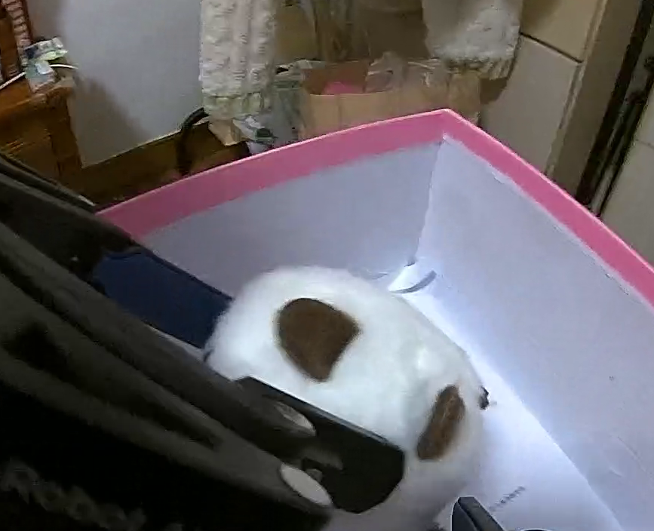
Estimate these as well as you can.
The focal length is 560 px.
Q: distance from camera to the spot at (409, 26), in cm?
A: 112.7 cm
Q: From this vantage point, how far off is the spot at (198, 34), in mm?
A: 1337 mm
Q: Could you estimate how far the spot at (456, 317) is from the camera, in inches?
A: 11.0 in
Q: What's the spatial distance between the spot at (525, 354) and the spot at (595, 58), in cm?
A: 89.1 cm
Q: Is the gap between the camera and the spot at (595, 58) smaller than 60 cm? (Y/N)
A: N
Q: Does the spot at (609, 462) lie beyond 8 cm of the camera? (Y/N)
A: Y
